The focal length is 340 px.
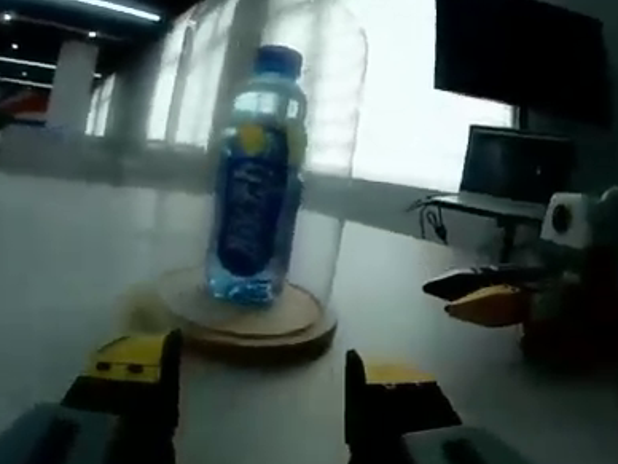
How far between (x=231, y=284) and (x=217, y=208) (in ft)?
0.21

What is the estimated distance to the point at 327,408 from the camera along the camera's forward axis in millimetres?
187

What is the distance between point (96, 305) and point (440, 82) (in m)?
0.99

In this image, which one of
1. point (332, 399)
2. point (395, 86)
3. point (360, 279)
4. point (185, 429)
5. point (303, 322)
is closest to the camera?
point (185, 429)

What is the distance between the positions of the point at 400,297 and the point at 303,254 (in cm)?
20.9

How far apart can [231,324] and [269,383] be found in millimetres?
54

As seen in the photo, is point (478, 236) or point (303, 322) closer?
point (303, 322)

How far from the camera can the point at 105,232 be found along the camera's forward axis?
49.1 centimetres

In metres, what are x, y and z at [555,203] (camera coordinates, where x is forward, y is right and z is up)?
(0.264, 0.241, 0.020)

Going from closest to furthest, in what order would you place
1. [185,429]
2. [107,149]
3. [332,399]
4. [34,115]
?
[185,429] < [332,399] < [107,149] < [34,115]

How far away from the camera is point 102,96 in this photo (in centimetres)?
403.0

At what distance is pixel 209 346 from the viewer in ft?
0.70

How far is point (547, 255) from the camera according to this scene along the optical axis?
26.9 centimetres

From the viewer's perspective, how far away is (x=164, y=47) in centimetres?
335.7

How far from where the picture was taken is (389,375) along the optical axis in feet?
0.32

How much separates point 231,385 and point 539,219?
77.7 centimetres

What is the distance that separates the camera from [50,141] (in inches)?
33.73

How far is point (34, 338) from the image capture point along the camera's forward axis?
164 mm

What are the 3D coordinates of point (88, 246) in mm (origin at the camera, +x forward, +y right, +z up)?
(396, -302, -26)

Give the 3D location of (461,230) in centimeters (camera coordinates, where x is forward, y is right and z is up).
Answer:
(115.6, 56.0, -0.4)

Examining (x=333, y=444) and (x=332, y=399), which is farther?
(x=332, y=399)

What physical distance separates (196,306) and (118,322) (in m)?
0.07

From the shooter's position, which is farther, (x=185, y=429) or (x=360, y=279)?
(x=360, y=279)
